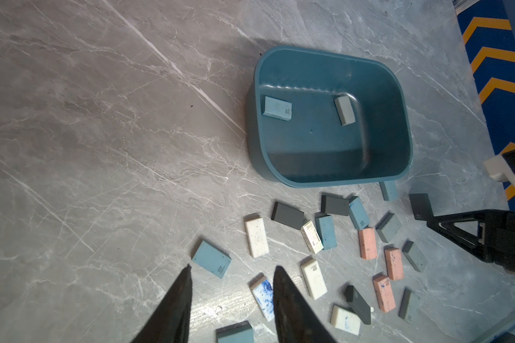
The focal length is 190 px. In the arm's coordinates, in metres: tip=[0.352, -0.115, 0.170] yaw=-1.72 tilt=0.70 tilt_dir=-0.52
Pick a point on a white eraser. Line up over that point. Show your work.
White eraser: pixel (310, 267)
Going straight down, the gripper lands at: (198, 233)
Offset right in the picture ~ 0.156 m
Offset up in the picture ~ -0.047 m
Picture right, in the arm's axes = (cos(yaw), sin(yaw)) = (cos(-1.72), sin(-1.72)) = (-0.149, -0.989)
Picture up, in the arm's axes = (-sin(yaw), cos(yaw)) = (0.989, -0.149)
Move = offset right * picture right + offset up * picture up = 0.156 * (-0.149, -0.989) + (-0.047) * (0.989, -0.149) = (-0.070, -0.147) m
New position = tip + move = (0.352, -0.115) + (-0.070, -0.147) = (0.282, -0.262) m
Length of the move = sqrt((-0.070)**2 + (-0.147)**2) = 0.163 m
Lined up before the move (within 0.02 m)? 0.163 >= 0.02, so no
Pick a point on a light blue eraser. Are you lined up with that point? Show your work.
Light blue eraser: pixel (357, 213)
Going straight down, the gripper lands at: (198, 233)
Offset right in the picture ~ 0.250 m
Offset up in the picture ~ 0.020 m
Picture right, in the arm's axes = (cos(yaw), sin(yaw)) = (cos(-1.72), sin(-1.72)) = (-0.149, -0.989)
Picture up, in the arm's axes = (-sin(yaw), cos(yaw)) = (0.989, -0.149)
Move = offset right * picture right + offset up * picture up = 0.250 * (-0.149, -0.989) + 0.020 * (0.989, -0.149) = (-0.017, -0.250) m
New position = tip + move = (0.352, -0.115) + (-0.017, -0.250) = (0.335, -0.365) m
Length of the move = sqrt((-0.017)**2 + (-0.250)**2) = 0.251 m
Lined up (within 0.02 m)? 0.251 >= 0.02, so no
